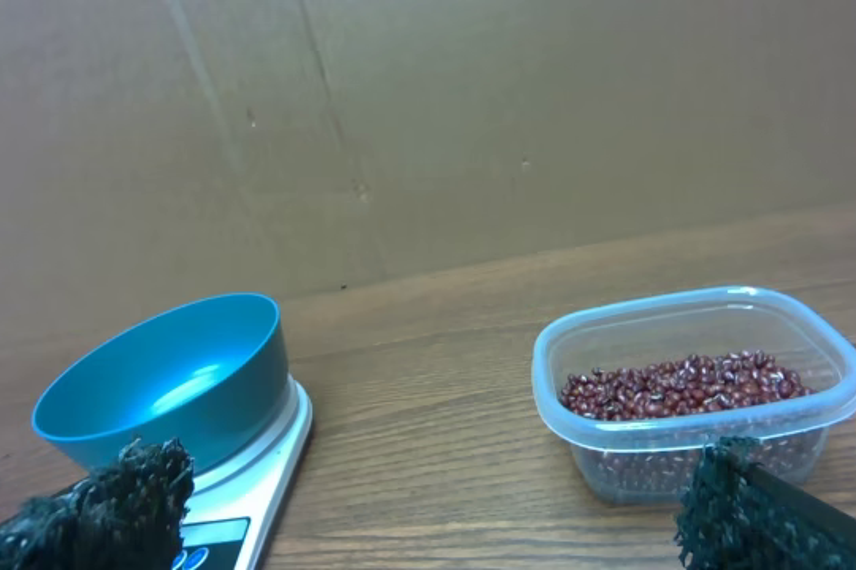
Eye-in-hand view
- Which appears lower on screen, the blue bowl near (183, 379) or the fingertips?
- The fingertips
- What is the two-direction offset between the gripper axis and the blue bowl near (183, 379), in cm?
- Left by 22.2 centimeters and down by 18.2 centimeters
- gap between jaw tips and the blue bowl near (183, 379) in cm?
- 40.6 centimeters
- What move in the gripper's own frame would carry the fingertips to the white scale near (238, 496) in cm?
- Left by 13.5 centimeters, down by 19.4 centimeters and forward by 17.3 centimeters
